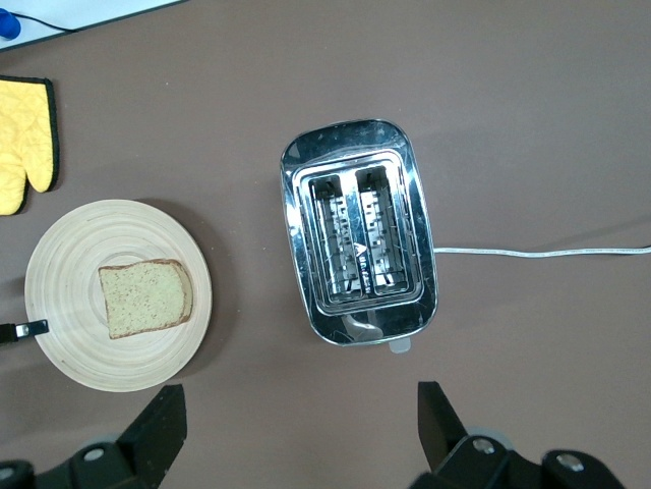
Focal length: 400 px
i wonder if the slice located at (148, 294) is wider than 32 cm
no
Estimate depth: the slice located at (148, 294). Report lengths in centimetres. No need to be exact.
about 61 cm
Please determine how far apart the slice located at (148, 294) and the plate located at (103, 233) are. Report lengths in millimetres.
about 125 mm
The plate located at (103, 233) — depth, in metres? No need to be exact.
about 0.63 m
